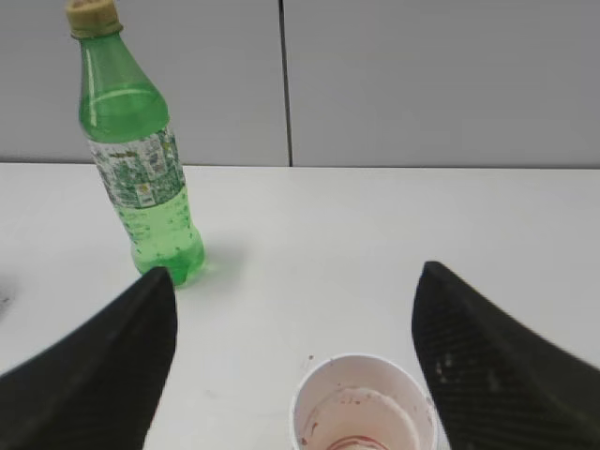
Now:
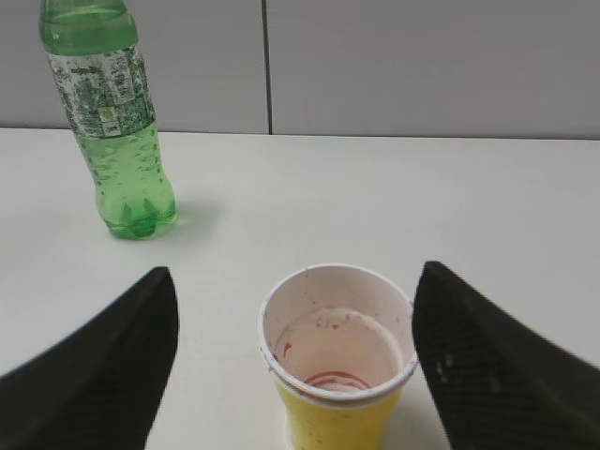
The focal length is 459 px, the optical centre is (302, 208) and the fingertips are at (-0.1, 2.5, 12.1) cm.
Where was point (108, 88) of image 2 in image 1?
[143, 168]
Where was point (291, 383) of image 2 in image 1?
out of view
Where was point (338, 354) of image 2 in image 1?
[360, 423]
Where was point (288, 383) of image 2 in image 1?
out of view
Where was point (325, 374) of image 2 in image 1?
[348, 438]
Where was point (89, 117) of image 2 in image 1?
[126, 192]
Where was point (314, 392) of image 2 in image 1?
out of view
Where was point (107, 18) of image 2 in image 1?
[140, 106]
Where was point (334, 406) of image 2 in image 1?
out of view
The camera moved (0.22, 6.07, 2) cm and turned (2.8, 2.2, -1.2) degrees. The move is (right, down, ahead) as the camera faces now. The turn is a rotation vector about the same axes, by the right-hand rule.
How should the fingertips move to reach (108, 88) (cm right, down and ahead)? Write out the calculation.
Match in image 1: (143, 168)
Lens distortion: small
With the camera's turn undone = (143, 168) rotated by (-2.8, -2.2, 1.2) degrees = (124, 187)
Disparity in y = 187 - 88 = 99 px
Pixels from centre = 187 - 208 = -21 px
Depth = (focal length * move down - pixels from centre * move ahead) / disparity = (459 * 6.07 - (-21) * 2) / 99 = (2786.13 - (-42)) / 99 = 2828.13 / 99 = 28.6 cm
Right of the camera = (x - centre x) * depth / focal length = (108 - 302) * 28.6 / 459 = -12.1 cm
Down from the camera = (y - centre y) * depth / focal length = (88 - 208) * 28.6 / 459 = -7.5 cm
From the fingertips = (right, down, depth) - fingertips = (-12.1, -7.5, 28.6) - (-0.1, 2.5, 12.1) = (-12.0, -10.0, 16.5) cm
If I closed now, would that point be between the fingertips? no
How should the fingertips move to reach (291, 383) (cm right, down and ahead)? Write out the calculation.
Match in image 1: out of view, so can't triangulate
Estimated depth: about 17.2 cm
Right of the camera = (x - centre x) * depth / focal length = (291 - 302) * 17.2 / 459 = -0.4 cm
Down from the camera = (y - centre y) * depth / focal length = (383 - 208) * 17.2 / 459 = 6.6 cm
From the fingertips = (right, down, depth) - fingertips = (-0.4, 6.6, 17.2) - (-0.1, 2.5, 12.1) = (-0.3, 4.1, 5.1) cm
If I closed now, would that point be between the fingertips? no
